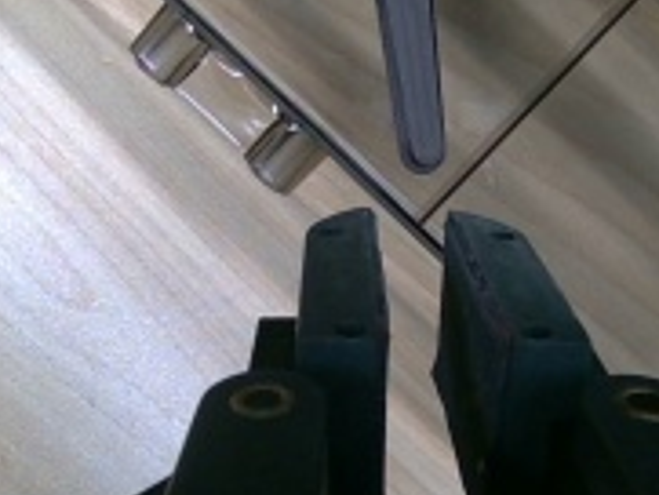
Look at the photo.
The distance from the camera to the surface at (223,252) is 6.8 in.
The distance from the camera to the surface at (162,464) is 6.9 in.
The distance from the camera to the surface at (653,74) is 6.7 in.
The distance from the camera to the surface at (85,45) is 6.8 in.
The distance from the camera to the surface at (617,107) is 6.7 in.
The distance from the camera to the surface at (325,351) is 3.0 in.
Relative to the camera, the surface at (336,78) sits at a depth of 6.7 in.
